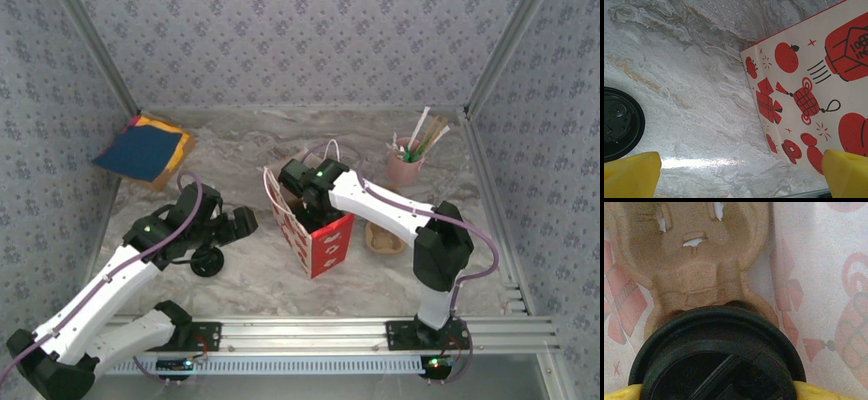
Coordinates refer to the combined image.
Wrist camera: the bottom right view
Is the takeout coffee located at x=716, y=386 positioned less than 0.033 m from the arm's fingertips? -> Yep.
